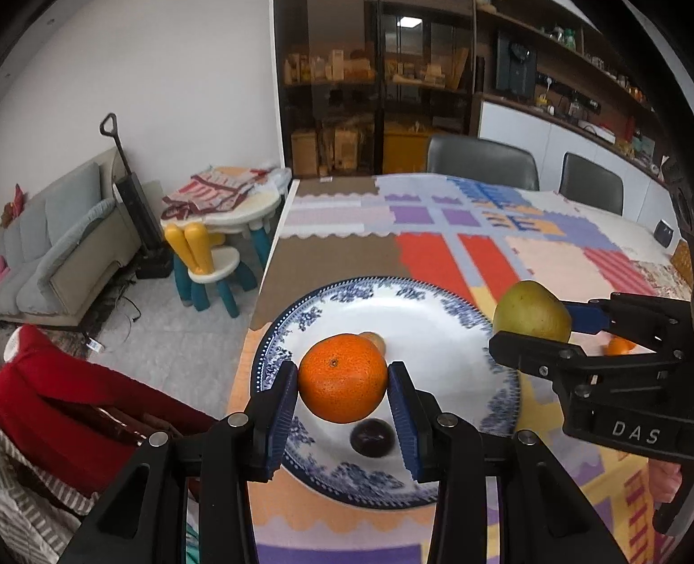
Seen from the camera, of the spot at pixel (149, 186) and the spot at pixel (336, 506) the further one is the spot at pixel (149, 186).
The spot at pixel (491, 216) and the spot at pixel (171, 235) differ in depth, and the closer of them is the spot at pixel (491, 216).
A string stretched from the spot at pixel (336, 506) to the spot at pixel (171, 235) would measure 112.1 centimeters.
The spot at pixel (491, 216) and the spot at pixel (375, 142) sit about 79.8 centimeters from each other.
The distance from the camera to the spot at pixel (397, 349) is 22.7 centimeters.
